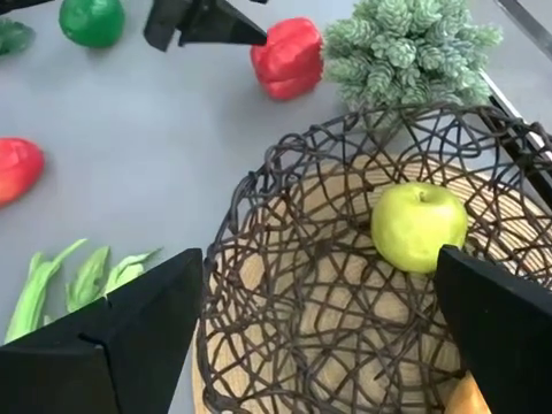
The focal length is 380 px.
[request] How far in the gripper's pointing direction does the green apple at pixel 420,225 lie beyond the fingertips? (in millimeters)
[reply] around 159 millimeters
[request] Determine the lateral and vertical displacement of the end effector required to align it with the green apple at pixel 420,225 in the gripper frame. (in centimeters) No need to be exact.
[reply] 8 centimeters to the right, 6 centimeters down
